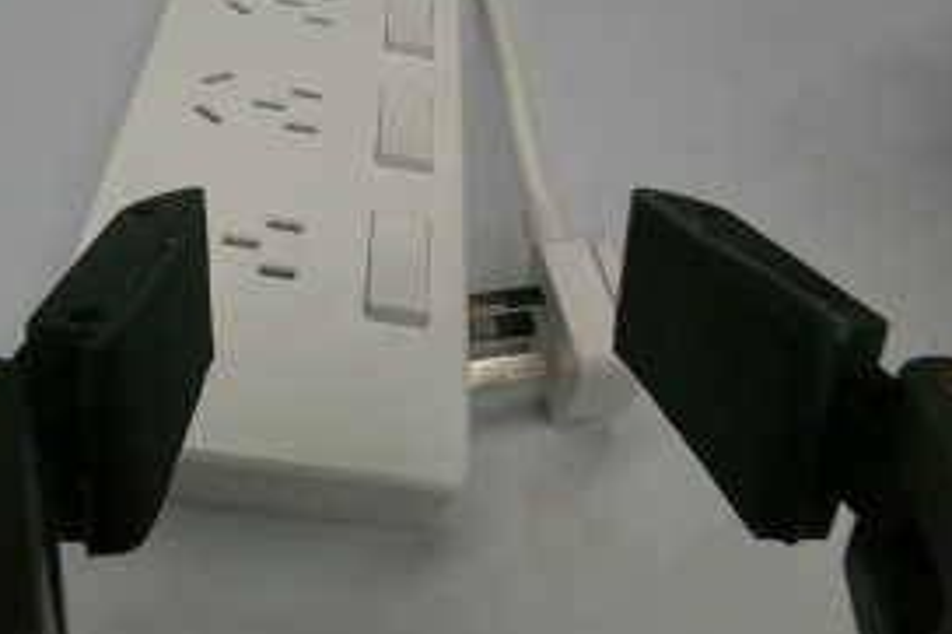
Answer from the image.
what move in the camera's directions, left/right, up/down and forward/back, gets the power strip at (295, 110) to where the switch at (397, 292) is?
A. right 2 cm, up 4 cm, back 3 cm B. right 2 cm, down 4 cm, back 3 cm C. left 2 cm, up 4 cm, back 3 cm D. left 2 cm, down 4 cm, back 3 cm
B
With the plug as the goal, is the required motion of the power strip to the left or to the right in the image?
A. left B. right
B
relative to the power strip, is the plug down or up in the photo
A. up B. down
B
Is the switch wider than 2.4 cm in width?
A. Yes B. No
B
